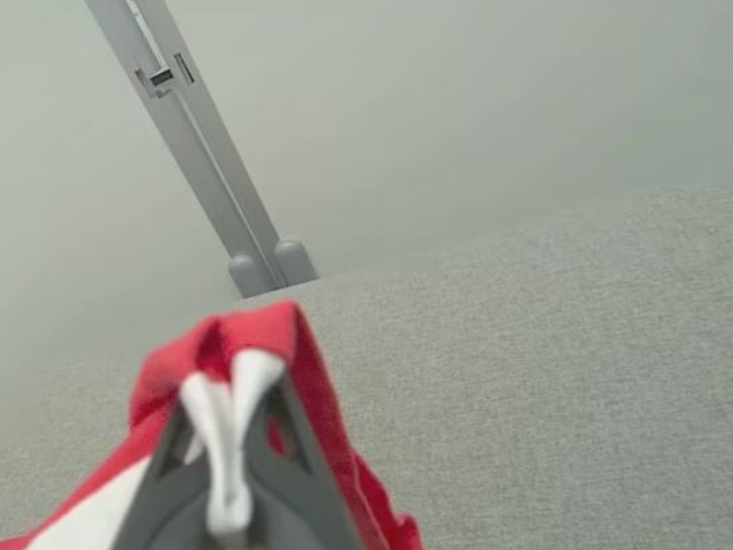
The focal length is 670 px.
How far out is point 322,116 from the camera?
0.772 m

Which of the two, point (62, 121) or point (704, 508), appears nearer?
point (704, 508)

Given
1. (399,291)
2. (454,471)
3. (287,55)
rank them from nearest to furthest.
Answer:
1. (454,471)
2. (399,291)
3. (287,55)

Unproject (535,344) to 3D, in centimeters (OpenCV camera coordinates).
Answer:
(8.8, 3.8, 38.6)

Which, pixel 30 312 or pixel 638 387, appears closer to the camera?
pixel 638 387

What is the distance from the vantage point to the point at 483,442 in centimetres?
34.1

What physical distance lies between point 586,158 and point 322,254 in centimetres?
31.5

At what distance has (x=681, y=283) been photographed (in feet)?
1.299

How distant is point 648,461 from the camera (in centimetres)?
31.1

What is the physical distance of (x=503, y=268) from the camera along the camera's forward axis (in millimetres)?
458

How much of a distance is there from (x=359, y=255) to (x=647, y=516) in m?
0.609

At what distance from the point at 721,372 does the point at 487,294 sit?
0.134m

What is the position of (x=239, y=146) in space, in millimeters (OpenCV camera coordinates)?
(-150, -153, 792)

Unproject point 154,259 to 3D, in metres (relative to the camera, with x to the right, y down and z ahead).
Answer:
(-0.287, -0.022, 0.881)

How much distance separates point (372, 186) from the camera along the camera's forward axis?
0.824 metres

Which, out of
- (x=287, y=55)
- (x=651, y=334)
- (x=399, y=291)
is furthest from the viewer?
(x=287, y=55)

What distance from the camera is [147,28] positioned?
0.709 meters

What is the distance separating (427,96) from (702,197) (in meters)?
0.356

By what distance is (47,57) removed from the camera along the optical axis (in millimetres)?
721

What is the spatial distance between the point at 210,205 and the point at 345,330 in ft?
1.465

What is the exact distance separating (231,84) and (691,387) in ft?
1.875

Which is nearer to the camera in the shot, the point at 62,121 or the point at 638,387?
the point at 638,387

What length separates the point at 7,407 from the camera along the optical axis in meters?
0.513
